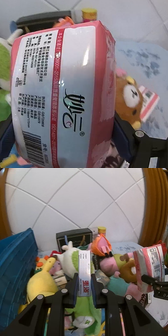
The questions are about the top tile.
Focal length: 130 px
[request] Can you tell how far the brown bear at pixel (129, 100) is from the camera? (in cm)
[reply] 24.9 cm
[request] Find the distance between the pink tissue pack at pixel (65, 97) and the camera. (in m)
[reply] 0.070 m
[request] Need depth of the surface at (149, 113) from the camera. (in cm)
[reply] 33.5 cm
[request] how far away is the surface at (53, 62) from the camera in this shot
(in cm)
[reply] 7.3 cm
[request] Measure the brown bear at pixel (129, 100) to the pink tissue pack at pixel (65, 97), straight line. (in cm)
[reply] 20.8 cm
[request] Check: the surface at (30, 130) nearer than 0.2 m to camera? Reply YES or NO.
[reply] YES
